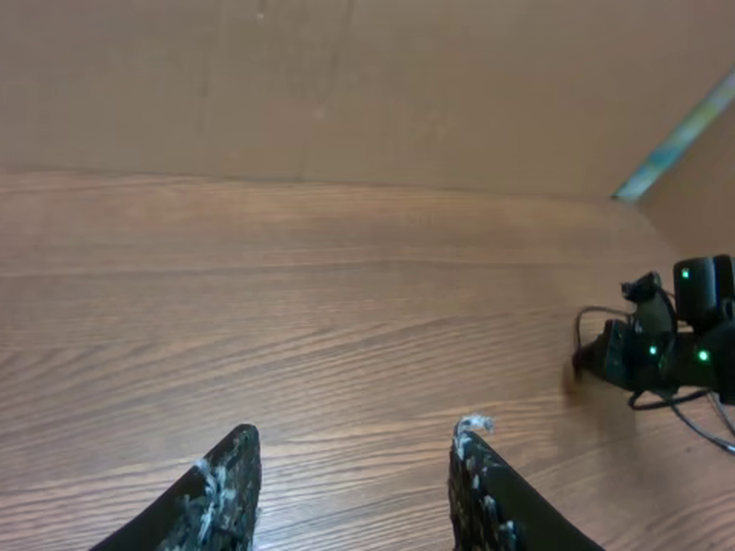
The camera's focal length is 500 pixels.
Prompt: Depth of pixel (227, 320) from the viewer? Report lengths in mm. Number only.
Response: 528

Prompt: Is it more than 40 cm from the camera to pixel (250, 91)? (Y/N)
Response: Y

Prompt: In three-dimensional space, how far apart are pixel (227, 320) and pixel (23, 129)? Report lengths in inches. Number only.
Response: 12.2

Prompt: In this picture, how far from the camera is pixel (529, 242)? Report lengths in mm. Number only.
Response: 822

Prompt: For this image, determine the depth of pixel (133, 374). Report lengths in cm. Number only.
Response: 45.5

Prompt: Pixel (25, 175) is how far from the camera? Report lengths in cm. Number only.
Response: 56.5

